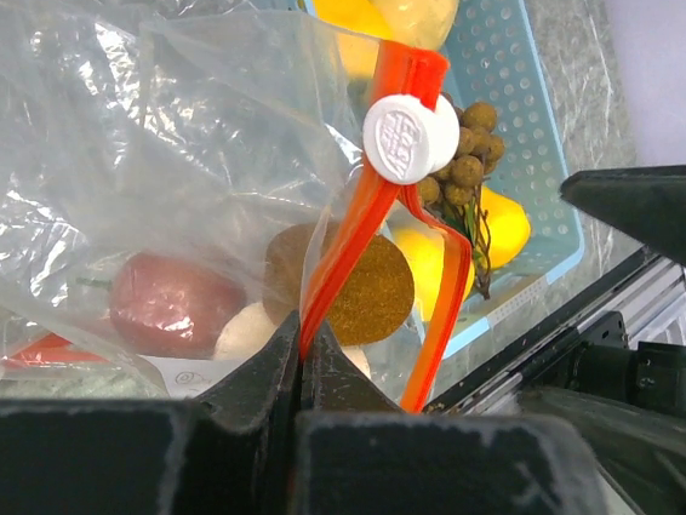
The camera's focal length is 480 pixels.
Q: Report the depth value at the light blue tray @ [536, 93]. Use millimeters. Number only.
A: 407
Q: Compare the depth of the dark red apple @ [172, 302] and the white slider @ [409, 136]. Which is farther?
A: dark red apple
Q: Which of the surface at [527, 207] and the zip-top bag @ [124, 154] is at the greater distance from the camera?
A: surface at [527, 207]
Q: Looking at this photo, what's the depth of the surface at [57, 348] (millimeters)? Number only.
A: 281
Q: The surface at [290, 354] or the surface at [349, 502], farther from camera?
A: surface at [290, 354]
